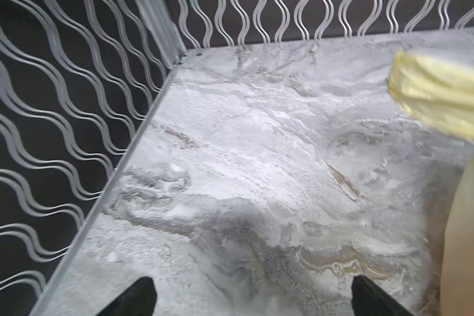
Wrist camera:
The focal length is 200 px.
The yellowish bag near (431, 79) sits 13.0 centimetres from the gripper's fingertips.
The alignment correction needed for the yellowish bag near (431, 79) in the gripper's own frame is 8.9 centimetres right and 8.1 centimetres up.
